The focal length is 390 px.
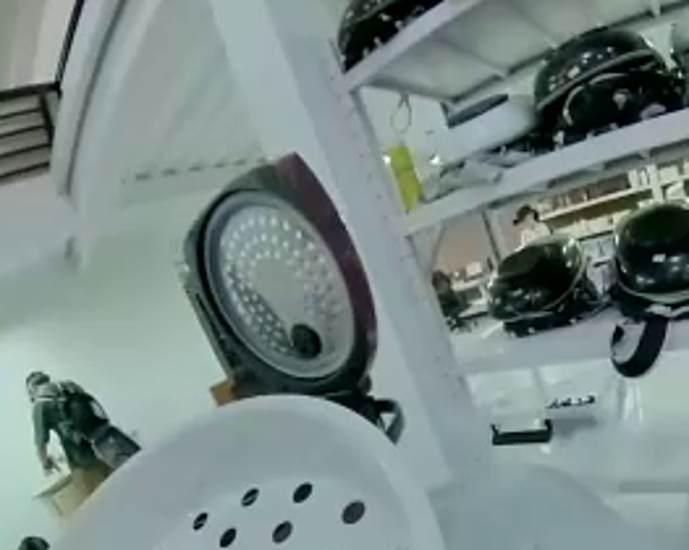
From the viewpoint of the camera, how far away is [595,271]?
1155mm

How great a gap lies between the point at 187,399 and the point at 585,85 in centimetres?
454.5

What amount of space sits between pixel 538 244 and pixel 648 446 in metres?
0.719

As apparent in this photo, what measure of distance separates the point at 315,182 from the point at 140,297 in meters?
4.496

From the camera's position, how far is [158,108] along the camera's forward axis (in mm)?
2420

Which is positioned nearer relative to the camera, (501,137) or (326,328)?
(326,328)

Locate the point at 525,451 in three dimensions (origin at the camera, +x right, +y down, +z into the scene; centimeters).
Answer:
(44.8, 42.8, 85.1)

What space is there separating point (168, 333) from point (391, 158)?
13.050 feet

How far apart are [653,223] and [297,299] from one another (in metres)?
0.871

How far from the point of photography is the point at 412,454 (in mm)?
1163

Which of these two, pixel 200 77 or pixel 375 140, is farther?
pixel 200 77

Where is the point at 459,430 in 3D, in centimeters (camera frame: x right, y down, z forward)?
(34.9, 47.1, 111.8)

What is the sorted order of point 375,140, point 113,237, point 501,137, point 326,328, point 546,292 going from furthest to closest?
1. point 113,237
2. point 375,140
3. point 546,292
4. point 501,137
5. point 326,328

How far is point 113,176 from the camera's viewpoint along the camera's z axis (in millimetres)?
2823

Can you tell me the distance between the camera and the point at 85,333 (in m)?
3.880

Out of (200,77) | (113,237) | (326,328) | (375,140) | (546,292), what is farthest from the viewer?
(113,237)

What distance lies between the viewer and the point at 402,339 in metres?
1.097

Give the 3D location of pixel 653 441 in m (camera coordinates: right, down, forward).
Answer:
(0.902, 0.437, 0.865)

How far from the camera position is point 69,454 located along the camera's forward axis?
9.346ft

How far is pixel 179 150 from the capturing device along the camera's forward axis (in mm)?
3376

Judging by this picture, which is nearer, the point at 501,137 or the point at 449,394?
the point at 501,137

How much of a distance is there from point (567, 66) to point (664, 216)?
1.379ft

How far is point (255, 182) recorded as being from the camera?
1.461 feet
